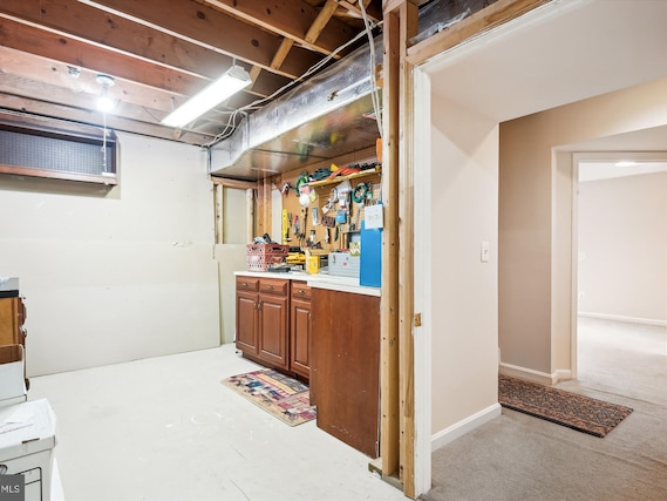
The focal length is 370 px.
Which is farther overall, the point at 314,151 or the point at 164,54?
the point at 314,151

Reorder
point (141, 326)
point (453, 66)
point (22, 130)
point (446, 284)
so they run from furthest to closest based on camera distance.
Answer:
point (141, 326) → point (22, 130) → point (446, 284) → point (453, 66)

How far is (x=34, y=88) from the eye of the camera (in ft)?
9.90

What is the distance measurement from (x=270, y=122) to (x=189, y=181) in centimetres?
170

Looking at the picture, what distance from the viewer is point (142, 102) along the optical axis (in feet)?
10.8

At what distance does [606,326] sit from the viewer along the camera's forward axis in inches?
233

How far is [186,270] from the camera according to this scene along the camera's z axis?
171 inches

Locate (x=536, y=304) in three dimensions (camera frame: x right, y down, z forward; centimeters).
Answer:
(188, 50, 349)

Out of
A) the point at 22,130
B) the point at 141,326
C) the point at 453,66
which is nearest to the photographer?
the point at 453,66

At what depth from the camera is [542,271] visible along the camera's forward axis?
11.4ft

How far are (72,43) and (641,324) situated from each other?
798cm

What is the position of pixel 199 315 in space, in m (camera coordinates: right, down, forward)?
(-1.62, 0.78, 4.38)

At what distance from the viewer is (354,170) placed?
3.51m

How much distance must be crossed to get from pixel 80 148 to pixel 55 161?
0.88 feet

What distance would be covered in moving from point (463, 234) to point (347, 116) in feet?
3.92

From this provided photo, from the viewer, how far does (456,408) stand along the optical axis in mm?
2396

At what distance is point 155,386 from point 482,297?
2.78m

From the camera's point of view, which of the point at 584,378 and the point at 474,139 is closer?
the point at 474,139

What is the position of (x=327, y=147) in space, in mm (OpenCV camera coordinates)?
(-63, -1010, 3602)

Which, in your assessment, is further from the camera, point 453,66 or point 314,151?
point 314,151

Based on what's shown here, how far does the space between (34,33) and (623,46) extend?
3.41m

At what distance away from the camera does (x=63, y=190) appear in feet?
11.9

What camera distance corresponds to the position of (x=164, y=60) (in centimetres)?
259
